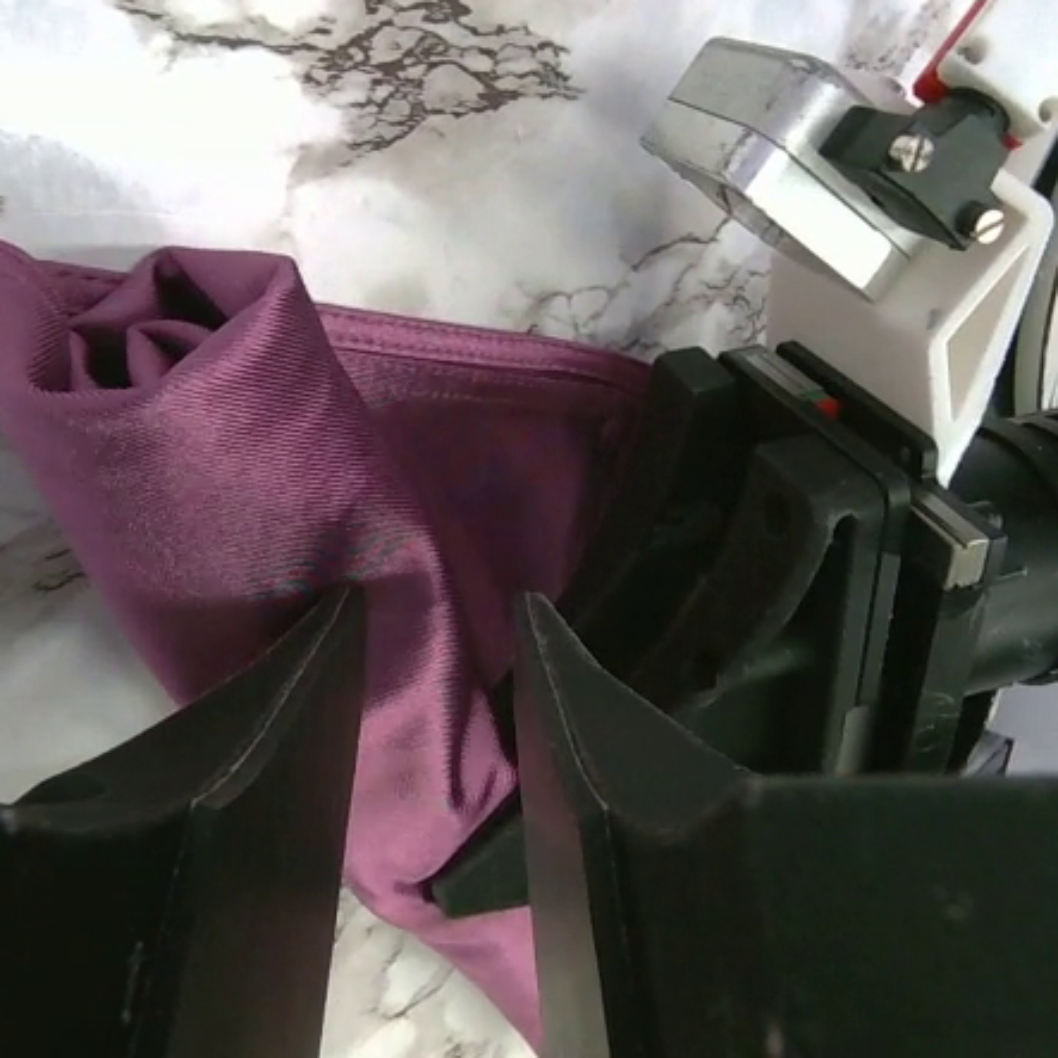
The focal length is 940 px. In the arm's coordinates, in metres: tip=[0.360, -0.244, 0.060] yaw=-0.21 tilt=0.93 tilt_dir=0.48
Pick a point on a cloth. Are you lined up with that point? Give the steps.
Cloth: at (240, 447)
Spot straight below the gripper: (394, 595)
Offset right in the image ≈ -0.025 m
Offset up in the image ≈ 0.030 m
Image right, in the arm's axes = (cos(yaw), sin(yaw)) = (cos(-0.21), sin(-0.21)) = (0.978, -0.208)
Image up, in the arm's axes = (-sin(yaw), cos(yaw)) = (0.208, 0.978)
Move = offset right * image right + offset up * image up = -0.025 * (0.978, -0.208) + 0.030 * (0.208, 0.978) = (-0.018, 0.035) m
Goal = tip + move = (0.360, -0.244) + (-0.018, 0.035) = (0.342, -0.209) m
Length of the move = sqrt((-0.018)^2 + 0.035^2) = 0.039 m
Lined up (within 0.02 m)? 0.039 >= 0.02, so no
